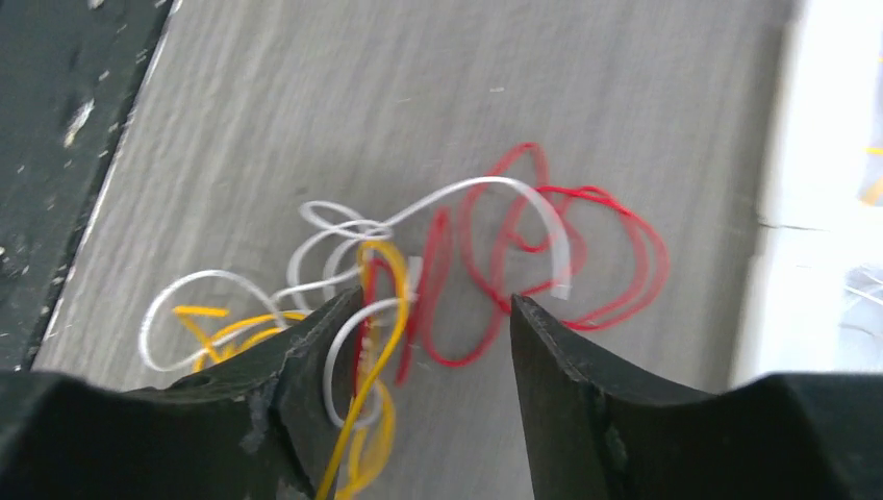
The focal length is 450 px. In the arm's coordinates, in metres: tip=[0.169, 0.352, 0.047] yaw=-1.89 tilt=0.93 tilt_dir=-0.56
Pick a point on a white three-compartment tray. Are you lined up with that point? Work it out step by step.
White three-compartment tray: pixel (810, 330)
Spot straight below the gripper: (413, 294)
Error right in the picture ≈ 0.156 m
Error up in the picture ≈ -0.015 m
Picture right, in the arm's axes = (cos(yaw), sin(yaw)) = (cos(-1.89), sin(-1.89)) = (-0.314, -0.949)
Picture up, in the arm's axes = (-sin(yaw), cos(yaw)) = (0.949, -0.314)
Move = error right × picture right + error up × picture up = 0.156 × (-0.314, -0.949) + (-0.015) × (0.949, -0.314) = (-0.063, -0.143) m
Target = tip + move = (0.169, 0.352) + (-0.063, -0.143) = (0.106, 0.209) m
Length of the move = √((-0.063)² + (-0.143)²) = 0.156 m
Lined up (within 0.02 m)? 0.156 ≥ 0.02, so no
